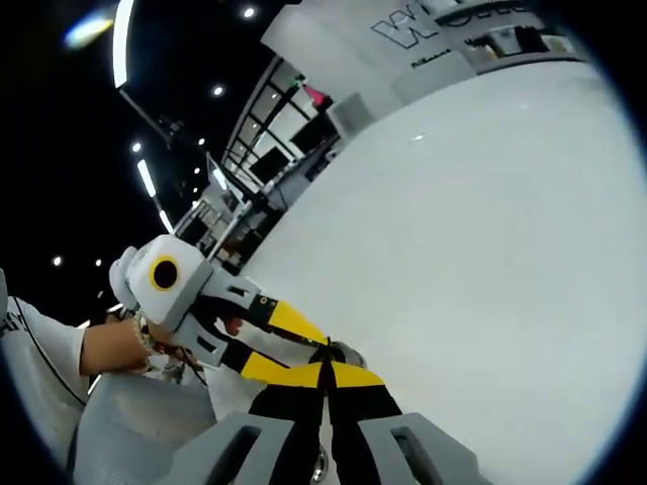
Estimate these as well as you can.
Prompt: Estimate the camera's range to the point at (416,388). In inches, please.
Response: From where the picture was taken, the point at (416,388) is about 4 inches away.

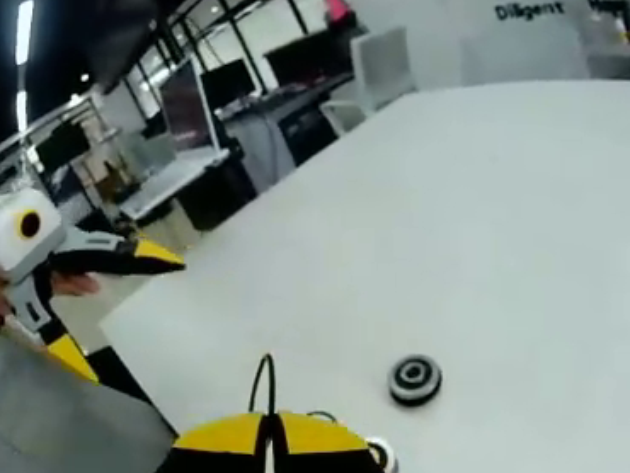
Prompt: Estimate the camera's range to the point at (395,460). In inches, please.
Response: From where the picture was taken, the point at (395,460) is about 8 inches away.

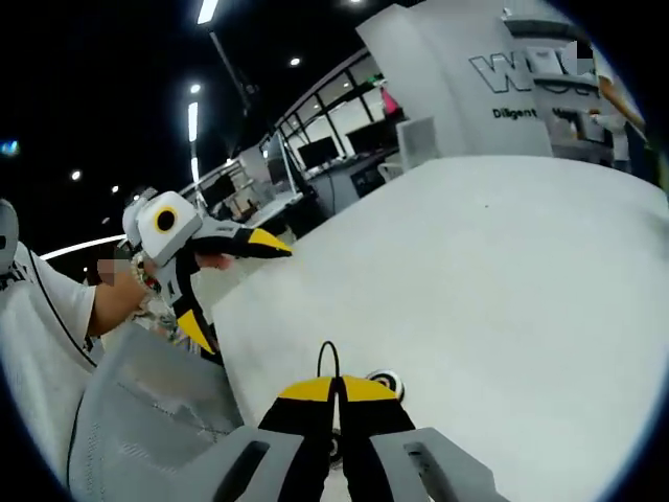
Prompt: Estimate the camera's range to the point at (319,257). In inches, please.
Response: From where the picture was taken, the point at (319,257) is about 20 inches away.

